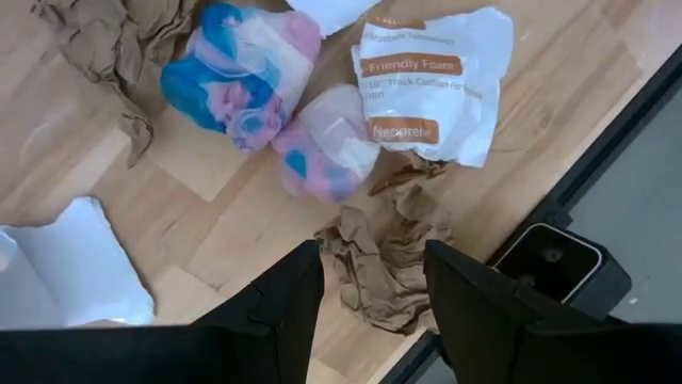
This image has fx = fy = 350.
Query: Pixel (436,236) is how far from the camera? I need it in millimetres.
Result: 166 mm
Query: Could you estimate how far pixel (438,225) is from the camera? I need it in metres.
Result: 0.167 m
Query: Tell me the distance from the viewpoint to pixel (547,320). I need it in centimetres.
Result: 5.8 cm
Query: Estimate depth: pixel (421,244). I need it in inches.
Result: 6.6 in
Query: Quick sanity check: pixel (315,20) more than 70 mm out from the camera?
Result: Yes
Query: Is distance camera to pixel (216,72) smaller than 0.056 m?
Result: No
